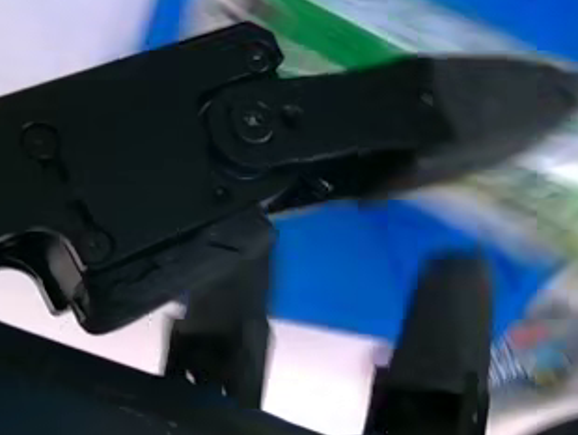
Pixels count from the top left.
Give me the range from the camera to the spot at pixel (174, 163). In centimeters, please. 8 cm
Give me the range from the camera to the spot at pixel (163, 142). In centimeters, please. 8 cm
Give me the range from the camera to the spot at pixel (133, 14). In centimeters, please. 26 cm
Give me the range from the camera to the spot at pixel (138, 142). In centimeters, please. 8 cm
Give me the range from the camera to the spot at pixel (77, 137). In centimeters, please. 8 cm
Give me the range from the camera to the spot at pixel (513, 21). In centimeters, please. 27 cm
